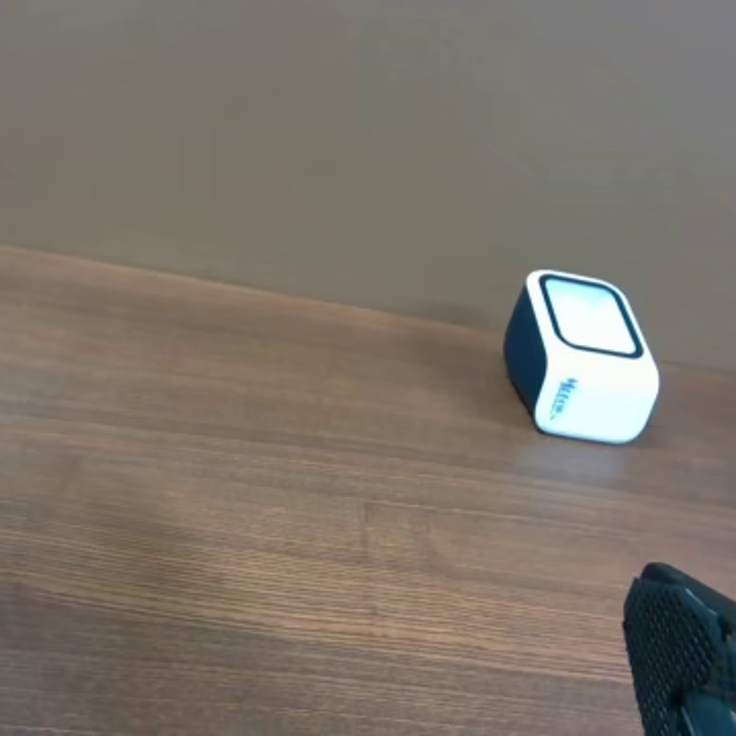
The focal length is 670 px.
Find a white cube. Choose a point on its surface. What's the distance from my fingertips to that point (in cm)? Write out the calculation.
Where the fingertips would meet: pixel (283, 604), depth ~ 9.5 cm
White cube: pixel (581, 366), depth ~ 47.6 cm
Forward = object depth - fingertip depth = 47.6 - 9.5 = 38.1 cm
Right of the fingertips ~ 21.0 cm
Down from the fingertips ~ -3.6 cm
Distance = sqrt(forward**2 + right**2 + down**2) = sqrt(38.1**2 + 21.0**2 + (-3.6)**2) = 43.7 cm
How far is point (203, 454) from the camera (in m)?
0.403
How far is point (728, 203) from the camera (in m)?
0.583
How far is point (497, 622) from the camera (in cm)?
33.0
